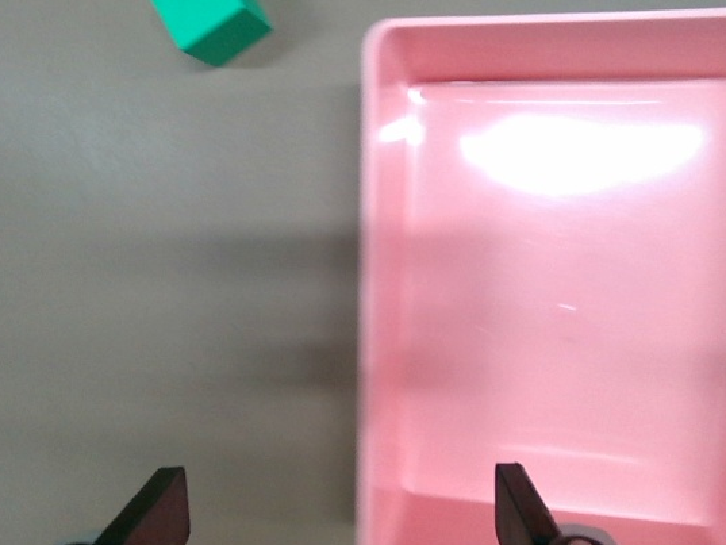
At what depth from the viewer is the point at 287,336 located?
1.291 feet

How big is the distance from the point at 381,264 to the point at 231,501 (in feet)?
0.862

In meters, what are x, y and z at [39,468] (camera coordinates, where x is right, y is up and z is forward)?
(-0.286, -0.174, 0.463)

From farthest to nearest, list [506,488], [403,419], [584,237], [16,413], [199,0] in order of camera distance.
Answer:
[16,413]
[403,419]
[584,237]
[199,0]
[506,488]

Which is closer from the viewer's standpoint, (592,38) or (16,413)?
(592,38)

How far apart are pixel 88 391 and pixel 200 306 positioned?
0.436 feet

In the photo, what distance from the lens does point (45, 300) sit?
432 millimetres

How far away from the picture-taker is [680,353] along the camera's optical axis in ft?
1.110

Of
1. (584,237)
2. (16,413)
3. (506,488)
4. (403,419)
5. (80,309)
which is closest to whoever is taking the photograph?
(506,488)

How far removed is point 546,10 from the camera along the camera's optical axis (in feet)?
1.058

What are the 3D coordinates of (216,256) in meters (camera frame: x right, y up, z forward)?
(-0.109, 0.012, 0.395)

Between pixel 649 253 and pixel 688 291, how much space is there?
3.6 centimetres

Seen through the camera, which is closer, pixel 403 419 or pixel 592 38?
pixel 592 38

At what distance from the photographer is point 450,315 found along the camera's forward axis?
36.7 cm

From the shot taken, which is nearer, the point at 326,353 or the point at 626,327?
the point at 626,327

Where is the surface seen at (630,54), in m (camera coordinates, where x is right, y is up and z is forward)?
(0.145, 0.118, 0.279)

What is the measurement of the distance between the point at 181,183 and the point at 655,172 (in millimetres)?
324

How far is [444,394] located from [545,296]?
0.329 ft

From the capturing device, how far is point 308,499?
1.356 ft

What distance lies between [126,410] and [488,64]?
38.1 centimetres

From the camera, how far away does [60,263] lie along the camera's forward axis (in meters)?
0.423

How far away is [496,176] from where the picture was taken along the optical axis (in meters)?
0.345

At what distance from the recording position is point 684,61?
285 millimetres
